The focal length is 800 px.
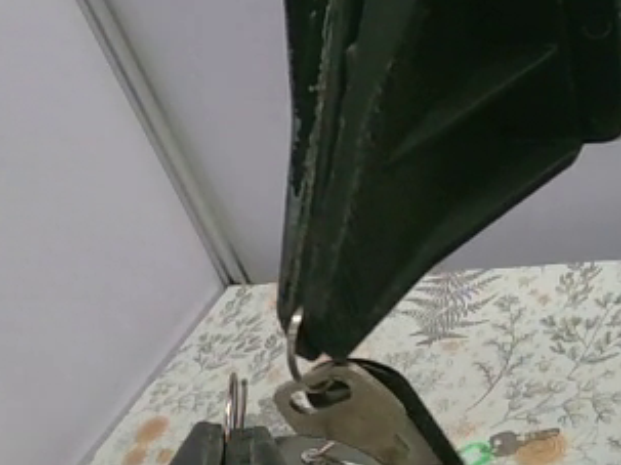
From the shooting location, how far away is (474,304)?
796 mm

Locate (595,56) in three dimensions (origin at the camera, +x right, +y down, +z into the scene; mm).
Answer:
(57, -35, 172)

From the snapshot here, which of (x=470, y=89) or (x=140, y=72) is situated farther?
(x=140, y=72)

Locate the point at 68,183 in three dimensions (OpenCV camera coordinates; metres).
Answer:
(-0.268, -0.054, 0.877)

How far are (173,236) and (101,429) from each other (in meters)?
0.26

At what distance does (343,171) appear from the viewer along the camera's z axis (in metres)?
0.14

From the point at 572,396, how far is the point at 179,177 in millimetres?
561

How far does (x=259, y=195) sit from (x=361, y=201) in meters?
0.85

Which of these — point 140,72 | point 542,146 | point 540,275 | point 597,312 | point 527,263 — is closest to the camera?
point 542,146

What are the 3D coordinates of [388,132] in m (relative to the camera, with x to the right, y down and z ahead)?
(0.014, -0.017, 0.149)

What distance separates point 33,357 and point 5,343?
0.04 metres

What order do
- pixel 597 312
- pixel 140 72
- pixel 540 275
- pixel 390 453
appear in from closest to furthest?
pixel 390 453 < pixel 597 312 < pixel 540 275 < pixel 140 72

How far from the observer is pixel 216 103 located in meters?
0.95

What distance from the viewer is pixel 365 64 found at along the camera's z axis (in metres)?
0.15

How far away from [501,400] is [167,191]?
51.6 cm

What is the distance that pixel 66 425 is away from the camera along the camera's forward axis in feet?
2.74

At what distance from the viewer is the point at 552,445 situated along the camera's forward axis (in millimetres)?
601

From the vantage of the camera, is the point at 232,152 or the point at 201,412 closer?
the point at 201,412

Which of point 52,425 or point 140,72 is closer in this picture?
point 52,425

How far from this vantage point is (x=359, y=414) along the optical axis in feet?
0.50

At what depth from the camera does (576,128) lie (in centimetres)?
17.8

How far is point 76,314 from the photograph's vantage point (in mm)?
864

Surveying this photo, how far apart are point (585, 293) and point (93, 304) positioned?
51.5 centimetres
